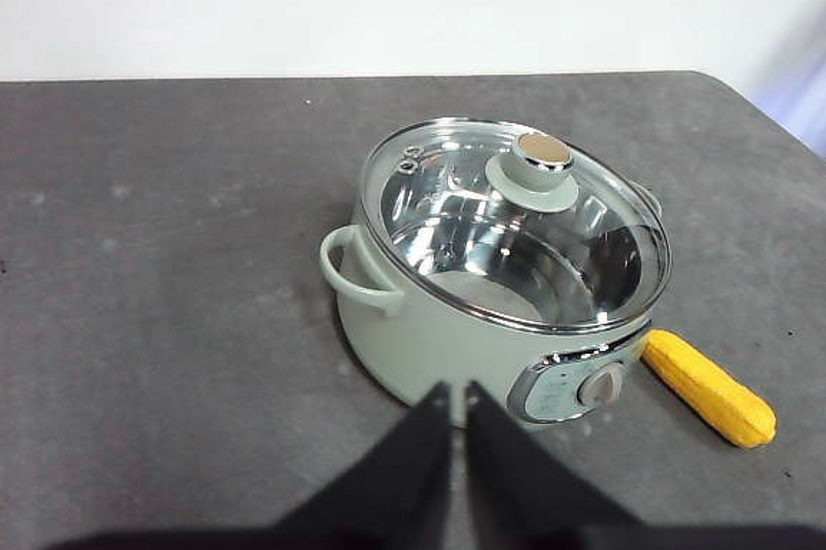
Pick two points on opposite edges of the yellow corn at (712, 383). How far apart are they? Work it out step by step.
True size ≈ 4.1 cm
Opposite edges: (695, 407), (723, 369)
Size in the image = √((723 - 695)² + (407 - 369)²) = 47 px
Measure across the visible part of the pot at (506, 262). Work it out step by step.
True size ≈ 22.0 cm
Opposite edges: (353, 213), (643, 342)
Size in the image = √((643 - 353)² + (342 - 213)²) = 317 px
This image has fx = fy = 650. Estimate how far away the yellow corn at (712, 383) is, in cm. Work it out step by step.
Depth = focal length × true size / size in the image = 650 × 4.1 / 47 = 56.7 cm
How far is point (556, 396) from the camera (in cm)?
43.8
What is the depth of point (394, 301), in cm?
42.0
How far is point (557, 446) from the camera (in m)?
0.51
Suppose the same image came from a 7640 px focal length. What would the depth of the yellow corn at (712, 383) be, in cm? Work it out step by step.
Depth = focal length × true size / size in the image = 7640 × 4.1 / 47 = 666.5 cm
